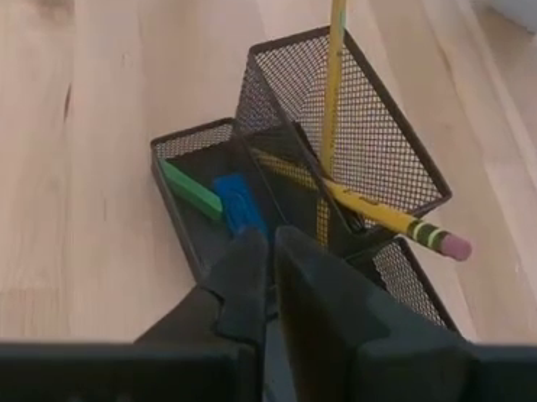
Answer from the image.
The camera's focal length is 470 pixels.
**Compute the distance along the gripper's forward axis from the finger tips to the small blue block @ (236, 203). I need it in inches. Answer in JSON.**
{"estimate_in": 6.5}

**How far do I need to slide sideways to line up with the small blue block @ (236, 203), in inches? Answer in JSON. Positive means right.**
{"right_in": -0.1}

